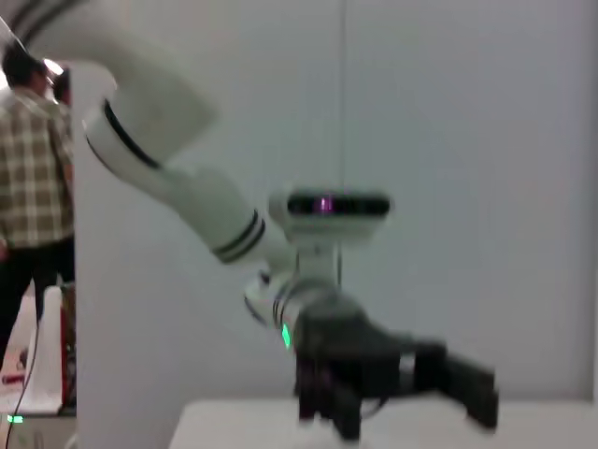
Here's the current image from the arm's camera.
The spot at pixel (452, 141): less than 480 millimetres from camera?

No.

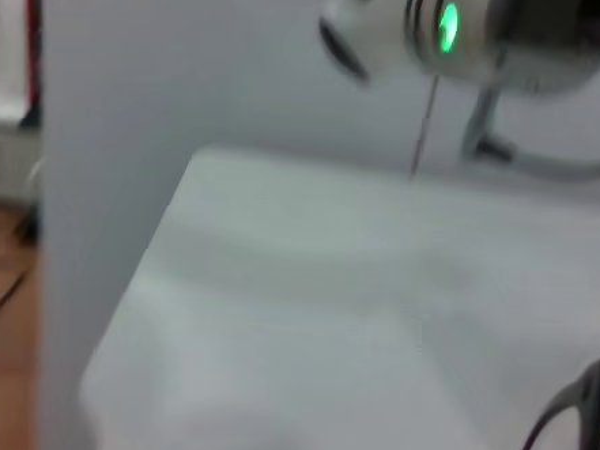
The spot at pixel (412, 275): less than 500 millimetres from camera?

No.

